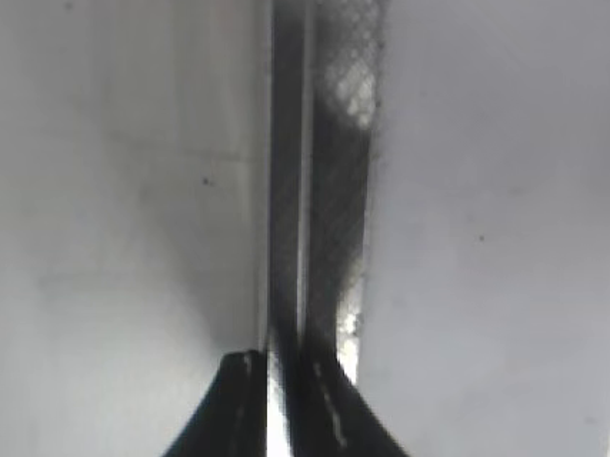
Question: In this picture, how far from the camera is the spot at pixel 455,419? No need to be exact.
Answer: 14 centimetres

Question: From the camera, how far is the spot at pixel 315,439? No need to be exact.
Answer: 9 centimetres

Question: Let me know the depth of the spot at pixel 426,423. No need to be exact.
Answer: 14 centimetres

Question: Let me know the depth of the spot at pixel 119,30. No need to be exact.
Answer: 11 centimetres

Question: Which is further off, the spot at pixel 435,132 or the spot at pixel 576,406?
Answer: The spot at pixel 576,406

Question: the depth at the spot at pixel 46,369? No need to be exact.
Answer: 13 centimetres

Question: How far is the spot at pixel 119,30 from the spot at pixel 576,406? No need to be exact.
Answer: 11 centimetres

